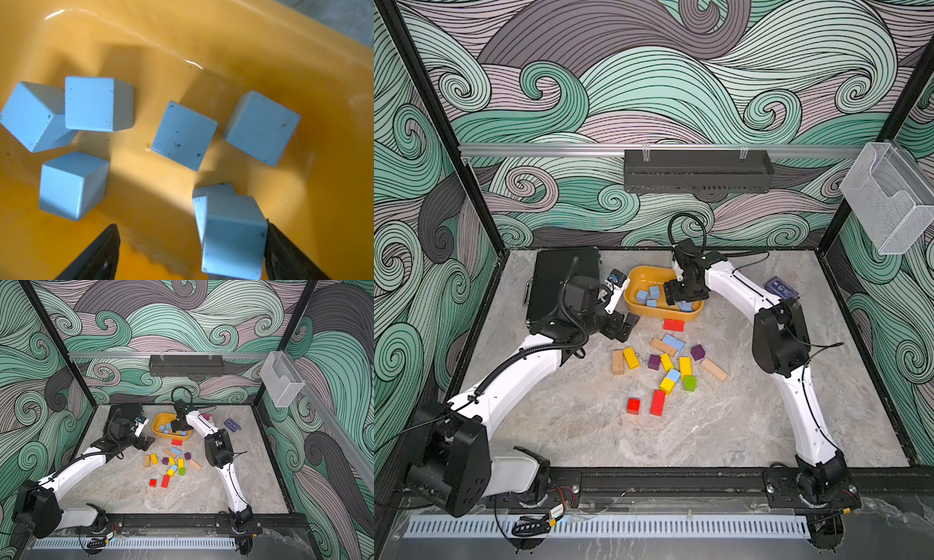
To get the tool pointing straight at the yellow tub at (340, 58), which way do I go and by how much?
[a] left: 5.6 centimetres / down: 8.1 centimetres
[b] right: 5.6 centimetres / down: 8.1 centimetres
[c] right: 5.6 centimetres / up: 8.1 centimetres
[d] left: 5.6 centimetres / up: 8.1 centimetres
c

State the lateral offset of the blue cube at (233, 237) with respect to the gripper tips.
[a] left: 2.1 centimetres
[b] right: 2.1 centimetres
b

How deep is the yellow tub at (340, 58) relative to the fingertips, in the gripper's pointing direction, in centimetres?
0.9 centimetres.

